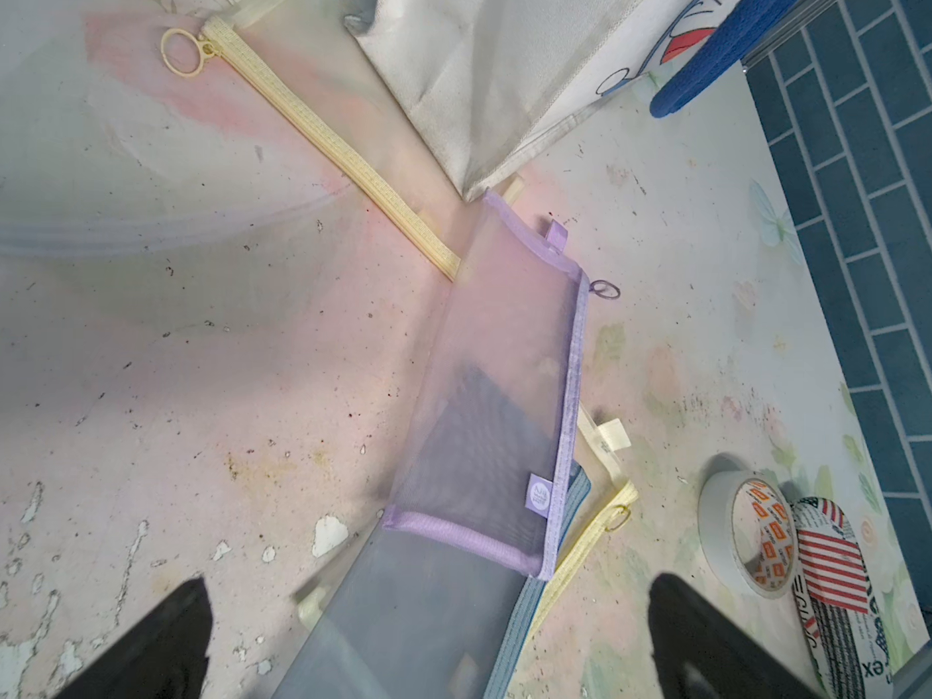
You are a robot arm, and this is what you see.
From the camera's viewpoint, on which side of the lilac pouch is the tape roll not located: right or left? left
Suppose the tape roll stays put and the lilac pouch is blown toward it. Would the lilac pouch drift to the right in the photo? yes
